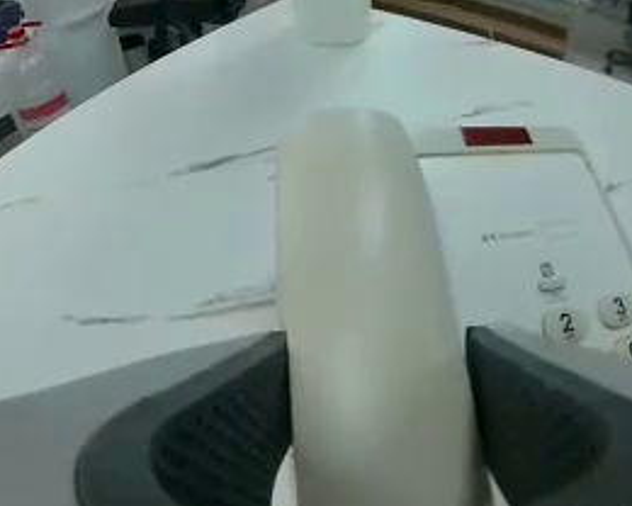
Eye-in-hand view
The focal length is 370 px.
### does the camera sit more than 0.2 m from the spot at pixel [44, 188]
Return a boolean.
true

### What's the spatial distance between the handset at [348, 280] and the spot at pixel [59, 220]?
Somewhere around 21.8 cm.

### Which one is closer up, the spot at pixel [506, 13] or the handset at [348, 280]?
The handset at [348, 280] is closest.

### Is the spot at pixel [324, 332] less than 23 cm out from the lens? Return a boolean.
true

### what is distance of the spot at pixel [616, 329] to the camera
The camera is 12.7 cm from the spot at pixel [616, 329].

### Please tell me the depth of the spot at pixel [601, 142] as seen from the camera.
26.7 cm or so.

